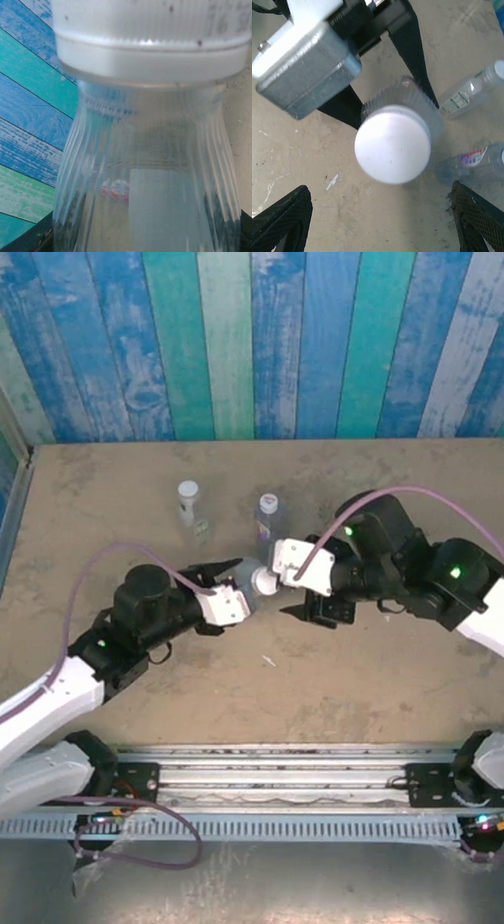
| true distance pixel <77, 92> to pixel <45, 197> (cm) | 30.6 |
| sensor-to-pixel <31, 63> distance (cm) | 59.1 |
| pixel <31, 63> distance from pixel <67, 91> (cm) | 11.6 |
